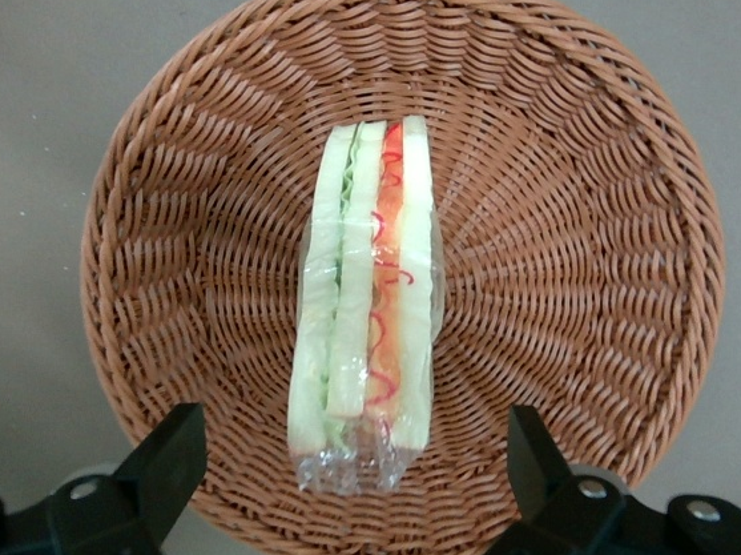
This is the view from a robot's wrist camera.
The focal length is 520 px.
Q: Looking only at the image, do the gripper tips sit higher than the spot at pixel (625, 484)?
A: Yes.
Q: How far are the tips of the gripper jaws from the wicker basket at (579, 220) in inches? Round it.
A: About 7 inches from the wicker basket.
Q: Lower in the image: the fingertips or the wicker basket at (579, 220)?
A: The fingertips are lower in the image.
